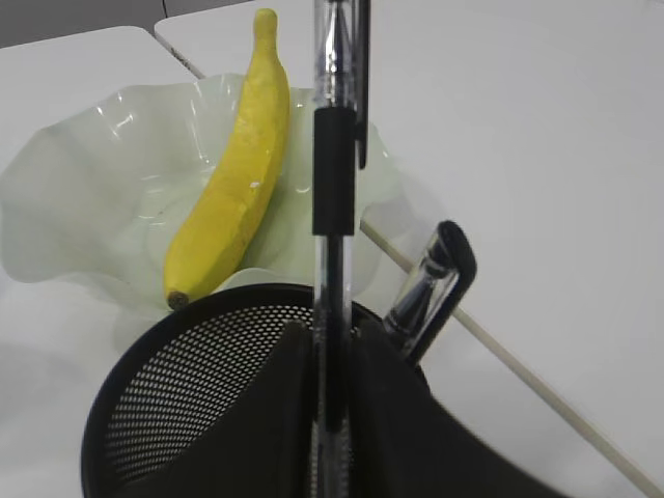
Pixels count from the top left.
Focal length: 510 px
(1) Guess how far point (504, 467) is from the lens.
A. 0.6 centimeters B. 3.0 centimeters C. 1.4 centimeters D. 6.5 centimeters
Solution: D
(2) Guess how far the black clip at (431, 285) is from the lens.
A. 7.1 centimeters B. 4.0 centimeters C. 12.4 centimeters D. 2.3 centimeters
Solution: C
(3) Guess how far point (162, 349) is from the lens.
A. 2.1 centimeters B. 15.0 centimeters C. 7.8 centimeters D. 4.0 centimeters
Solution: B
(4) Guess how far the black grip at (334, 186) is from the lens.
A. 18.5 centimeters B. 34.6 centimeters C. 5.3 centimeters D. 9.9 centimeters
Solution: D
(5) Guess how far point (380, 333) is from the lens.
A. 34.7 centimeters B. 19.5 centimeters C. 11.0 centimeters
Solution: C
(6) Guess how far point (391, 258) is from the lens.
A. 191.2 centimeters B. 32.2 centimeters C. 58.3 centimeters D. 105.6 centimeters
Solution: B
